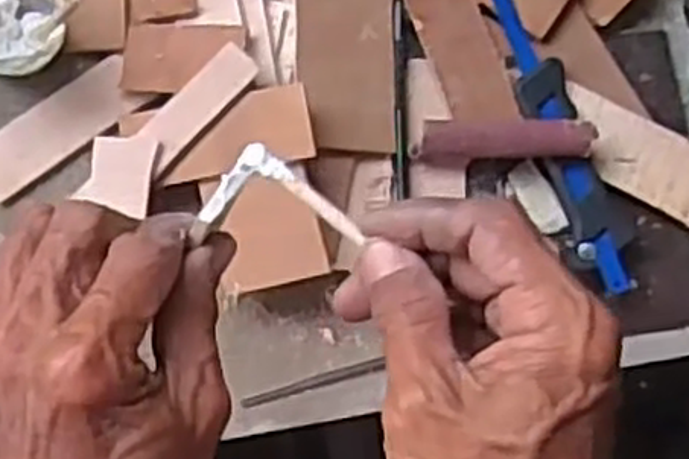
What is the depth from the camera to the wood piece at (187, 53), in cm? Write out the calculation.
Opposite edges: (126, 43), (244, 46)
Actual span across the line of sight ≈ 6.8 cm
Span in the image = sqrt((244 - 126)^2 + (46 - 43)^2) = 118 px
Focal length ≈ 1100 px
Distance = focal length * actual span / span in the image = 1100 * 6.8 / 118 = 63.4 cm
